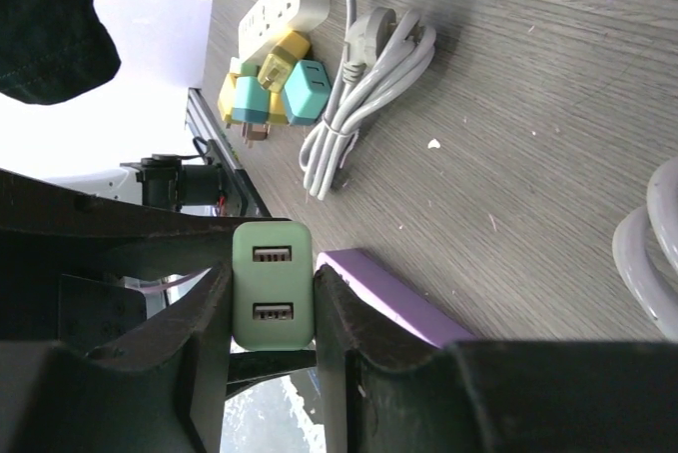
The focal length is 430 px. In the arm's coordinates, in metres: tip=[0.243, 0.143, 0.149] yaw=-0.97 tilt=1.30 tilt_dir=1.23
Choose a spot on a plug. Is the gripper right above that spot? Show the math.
Plug: pixel (273, 243)
Where the gripper would land: (536, 256)
Error right in the image ≈ 0.013 m (measured in the arm's xy plane; from this camera angle, the point appears left of the landing spot)
Error up in the image ≈ 0.010 m
Image right, in the arm's axes = (cos(yaw), sin(yaw)) = (cos(-0.97), sin(-0.97)) = (0.565, -0.825)
Image up, in the arm's axes = (-sin(yaw), cos(yaw)) = (0.825, 0.565)
Move = error right · image right + error up · image up = 0.013 · (0.565, -0.825) + 0.010 · (0.825, 0.565) = (0.016, -0.005) m
Target = tip + move = (0.243, 0.143) + (0.016, -0.005) = (0.259, 0.138) m
Length of the move = √(0.016² + (-0.005)²) = 0.017 m
Lined up (within 0.02 m)? 0.017 < 0.02, so yes
